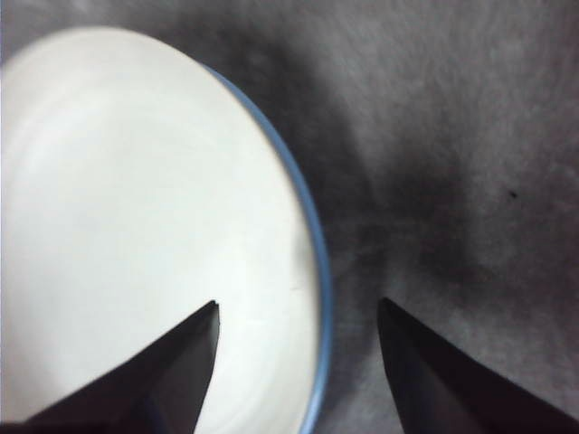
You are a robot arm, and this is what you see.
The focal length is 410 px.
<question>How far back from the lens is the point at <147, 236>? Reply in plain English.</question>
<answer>The distance between the lens and the point at <147, 236> is 7.1 inches.</answer>
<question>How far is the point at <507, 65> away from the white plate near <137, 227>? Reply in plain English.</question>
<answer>The direct distance between the point at <507, 65> and the white plate near <137, 227> works out to 6.2 inches.</answer>
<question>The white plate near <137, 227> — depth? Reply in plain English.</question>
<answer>Seen from the camera, the white plate near <137, 227> lies at a depth of 7.2 inches.</answer>
